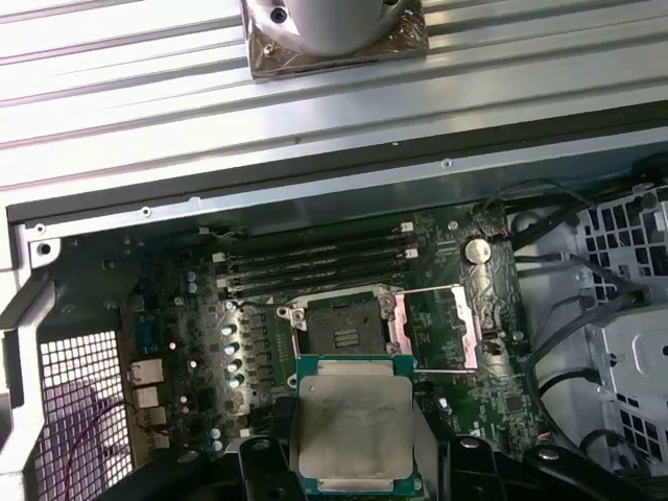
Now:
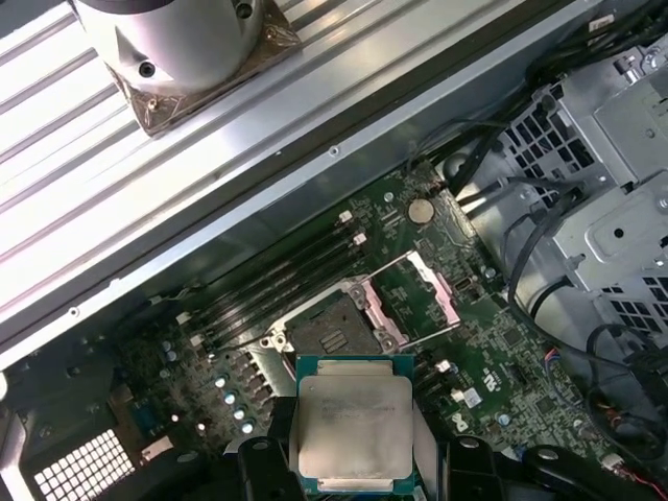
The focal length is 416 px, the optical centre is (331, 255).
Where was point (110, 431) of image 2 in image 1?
[112, 333]
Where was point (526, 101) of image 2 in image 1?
[622, 190]
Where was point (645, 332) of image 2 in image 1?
[644, 454]
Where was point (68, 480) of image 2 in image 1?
[65, 361]
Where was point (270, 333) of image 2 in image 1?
[291, 305]
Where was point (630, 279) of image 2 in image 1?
[655, 399]
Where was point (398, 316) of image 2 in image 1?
[415, 339]
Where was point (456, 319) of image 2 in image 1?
[473, 366]
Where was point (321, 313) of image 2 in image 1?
[346, 307]
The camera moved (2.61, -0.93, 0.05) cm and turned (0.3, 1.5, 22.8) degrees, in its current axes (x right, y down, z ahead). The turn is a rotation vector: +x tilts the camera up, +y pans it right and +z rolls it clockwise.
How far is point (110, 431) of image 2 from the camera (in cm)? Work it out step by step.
In image 1: (112, 333)
Lens distortion: small
With the camera's turn undone = (112, 333) rotated by (-0.3, -1.5, -22.8) degrees = (147, 418)
Shift in x = 147 - 110 = 37 px
Pixels from centre = 147 - 331 = -184 px
Depth = (focal length × move right - pixels from centre × move ahead) / shift = (416 × 2.61 - (-184) × 0.05) / 37 = (1085.76 - (-9.2)) / 37 = 1094.96 / 37 = 29.6 cm
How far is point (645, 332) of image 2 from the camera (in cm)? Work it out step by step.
In image 1: (644, 454)
Lens distortion: small
With the camera's turn undone = (644, 454) rotated by (-0.3, -1.5, -22.8) degrees = (680, 320)
Shift in x = 680 - 645 = 35 px
Pixels from centre = 680 - 331 = 349 px
Depth = (focal length × move right - pixels from centre × move ahead) / shift = (416 × 2.61 - 349 × 0.05) / 35 = (1085.76 - 17.45) / 35 = 1068.31 / 35 = 30.5 cm
